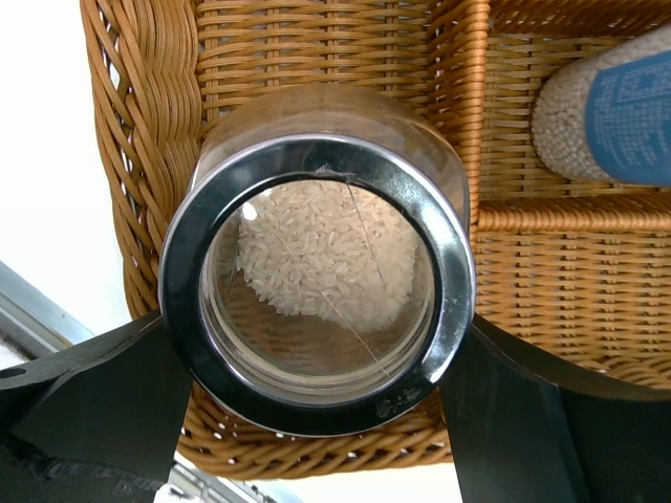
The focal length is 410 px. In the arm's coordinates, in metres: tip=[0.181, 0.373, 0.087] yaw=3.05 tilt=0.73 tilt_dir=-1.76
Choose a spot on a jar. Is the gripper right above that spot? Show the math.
Jar: at (318, 275)
Going straight down, the gripper lands at: (318, 303)
Offset right in the image ≈ -0.002 m
Offset up in the image ≈ 0.019 m
Image right, in the arm's axes = (cos(yaw), sin(yaw)) = (cos(3.05), sin(3.05)) = (-0.996, 0.091)
Image up, in the arm's axes = (-sin(yaw), cos(yaw)) = (-0.091, -0.996)
Move = offset right × image right + offset up × image up = -0.002 × (-0.996, 0.091) + 0.019 × (-0.091, -0.996) = (0.000, -0.019) m
New position = tip + move = (0.181, 0.373) + (0.000, -0.019) = (0.181, 0.354) m
Distance to move = √(0.000² + (-0.019)²) = 0.019 m
Lined up (within 0.02 m)? 0.019 < 0.02, so yes
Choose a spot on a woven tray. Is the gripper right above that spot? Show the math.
Woven tray: at (574, 256)
Going straight down, the gripper lands at: (318, 303)
Offset right in the image ≈ 0.142 m
Offset up in the image ≈ 0.007 m
Image right, in the arm's axes = (cos(yaw), sin(yaw)) = (cos(3.05), sin(3.05)) = (-0.996, 0.091)
Image up, in the arm's axes = (-sin(yaw), cos(yaw)) = (-0.091, -0.996)
Move = offset right × image right + offset up × image up = 0.142 × (-0.996, 0.091) + 0.007 × (-0.091, -0.996) = (-0.142, 0.006) m
New position = tip + move = (0.181, 0.373) + (-0.142, 0.006) = (0.039, 0.379) m
Distance to move = √((-0.142)² + 0.006²) = 0.142 m
Lined up (within 0.02 m)? 0.142 ≥ 0.02, so no
